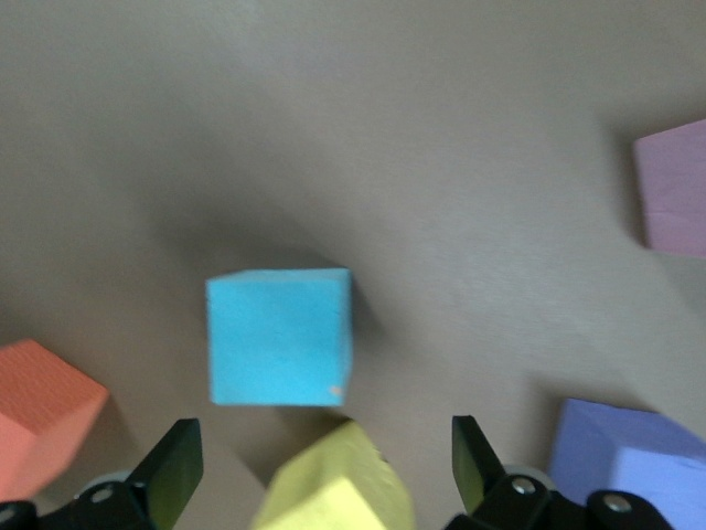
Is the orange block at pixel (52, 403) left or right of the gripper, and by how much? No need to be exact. Left by 15 cm.
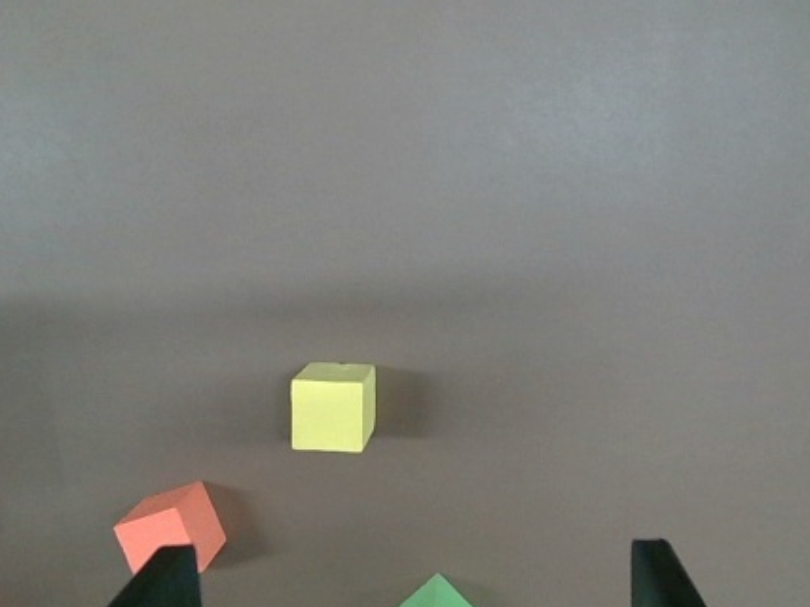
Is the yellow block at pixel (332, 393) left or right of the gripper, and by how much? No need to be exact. Left by 9 cm.
